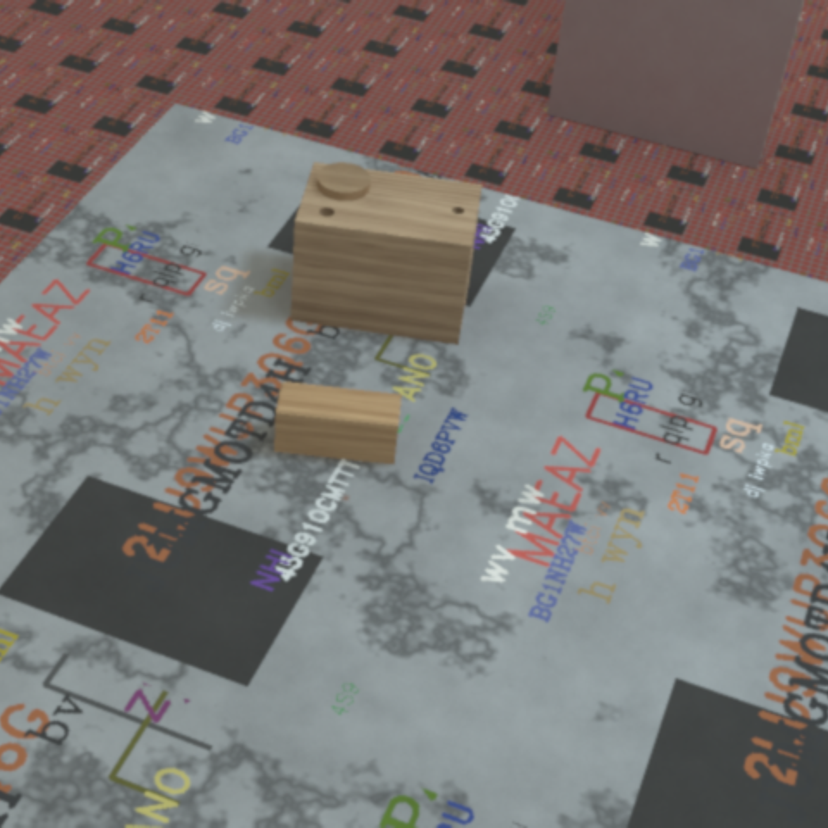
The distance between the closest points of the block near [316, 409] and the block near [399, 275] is 92 mm.
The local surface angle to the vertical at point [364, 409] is 90 degrees.
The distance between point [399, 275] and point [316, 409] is 122 mm.
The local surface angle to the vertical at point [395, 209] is 90 degrees.
